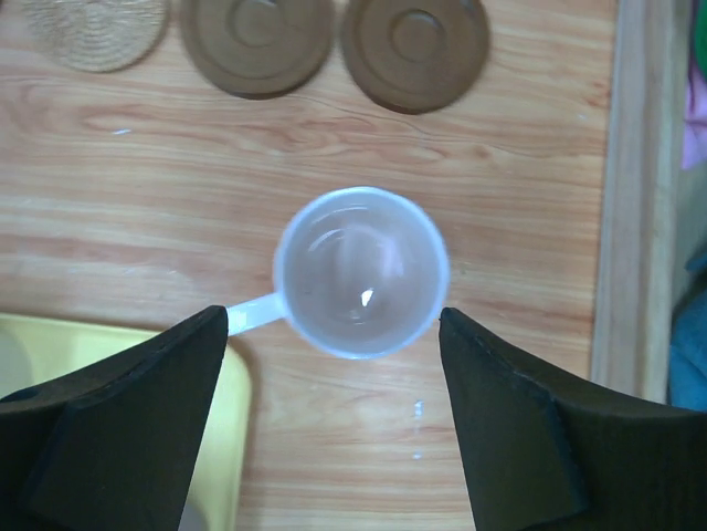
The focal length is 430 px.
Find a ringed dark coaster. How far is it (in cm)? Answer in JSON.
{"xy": [415, 54], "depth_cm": 30.9}
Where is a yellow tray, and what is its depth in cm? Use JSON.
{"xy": [40, 349], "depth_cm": 28.8}
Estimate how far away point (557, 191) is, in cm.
32.0
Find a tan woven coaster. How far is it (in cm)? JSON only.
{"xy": [92, 35], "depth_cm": 29.8}
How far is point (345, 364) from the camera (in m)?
0.303
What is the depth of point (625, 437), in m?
0.050
